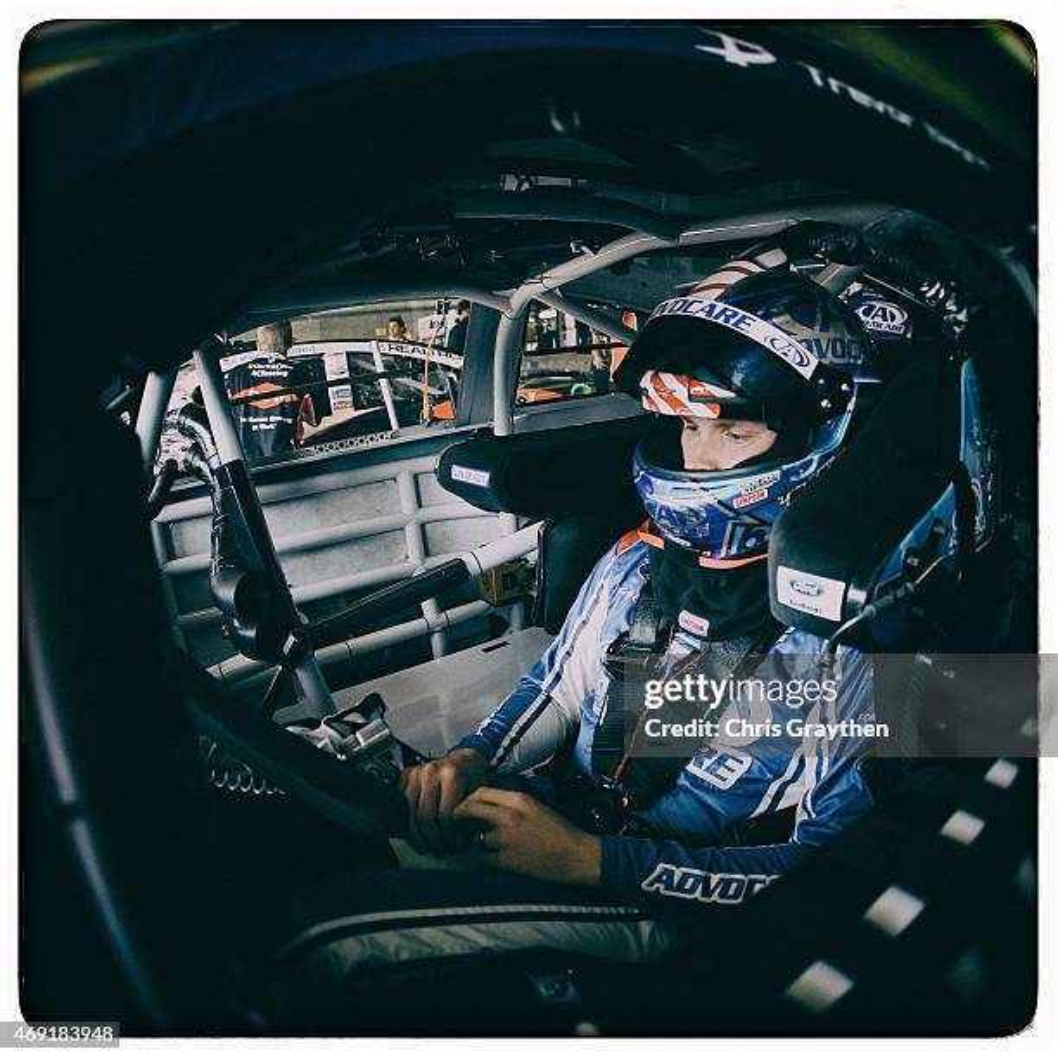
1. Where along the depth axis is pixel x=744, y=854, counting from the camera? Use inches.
54.3in.
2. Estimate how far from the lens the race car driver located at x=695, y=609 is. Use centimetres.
148.4cm.
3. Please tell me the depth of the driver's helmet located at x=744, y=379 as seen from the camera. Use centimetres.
141.0cm.
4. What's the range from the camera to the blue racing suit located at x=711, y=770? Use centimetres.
140.4cm.
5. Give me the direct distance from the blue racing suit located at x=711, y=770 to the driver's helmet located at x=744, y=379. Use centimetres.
40.9cm.
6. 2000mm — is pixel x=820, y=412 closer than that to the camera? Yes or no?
Yes.
